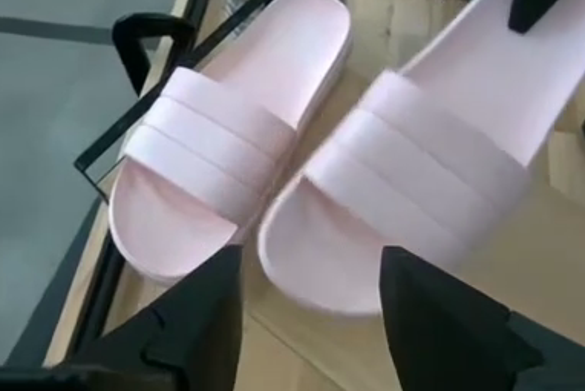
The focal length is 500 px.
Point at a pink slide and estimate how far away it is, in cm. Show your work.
Position in the image: (411, 181)
Opposite edges: (374, 84), (515, 205)
Apparent span = sqrt((515 - 374)^2 + (205 - 84)^2) = 186 px
True span: about 9.2 cm
Distance from the camera = focal length * true span / apparent span = 500 * 9.2 / 186 = 24.7 cm
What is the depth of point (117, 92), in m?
1.670
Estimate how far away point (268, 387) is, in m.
0.430
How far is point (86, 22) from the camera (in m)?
1.823
